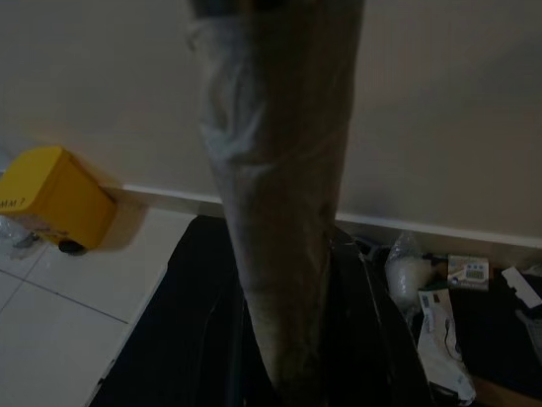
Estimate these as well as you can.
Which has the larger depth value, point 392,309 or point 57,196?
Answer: Point 57,196.
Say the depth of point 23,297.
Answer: 112.5 cm.
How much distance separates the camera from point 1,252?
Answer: 128.9 cm.
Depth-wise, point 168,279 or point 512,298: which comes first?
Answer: Point 512,298.
